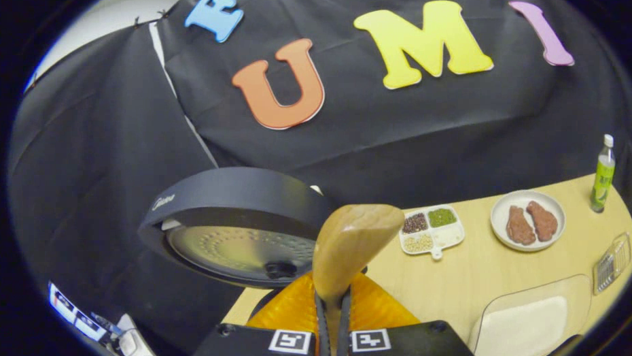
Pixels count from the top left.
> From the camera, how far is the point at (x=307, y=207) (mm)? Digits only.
146
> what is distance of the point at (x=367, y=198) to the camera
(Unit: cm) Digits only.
76.0
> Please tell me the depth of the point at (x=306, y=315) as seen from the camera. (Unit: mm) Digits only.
84
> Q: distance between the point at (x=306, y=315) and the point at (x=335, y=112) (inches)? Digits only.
25.0
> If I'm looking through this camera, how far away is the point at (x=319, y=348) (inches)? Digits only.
2.3
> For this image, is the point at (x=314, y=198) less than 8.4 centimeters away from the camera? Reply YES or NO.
NO.
